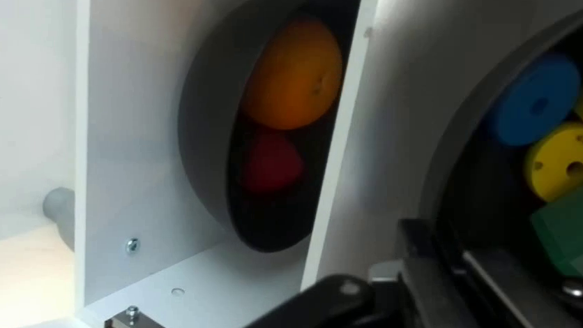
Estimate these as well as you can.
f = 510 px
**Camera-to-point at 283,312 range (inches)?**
4.4

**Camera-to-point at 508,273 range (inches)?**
4.6

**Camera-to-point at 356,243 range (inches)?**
8.6

